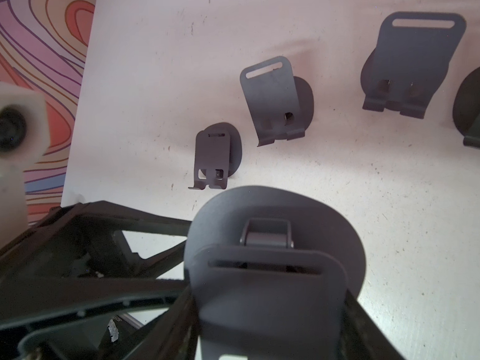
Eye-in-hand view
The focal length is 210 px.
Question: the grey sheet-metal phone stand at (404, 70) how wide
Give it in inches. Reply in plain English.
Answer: The width of the grey sheet-metal phone stand at (404, 70) is 2.6 inches.

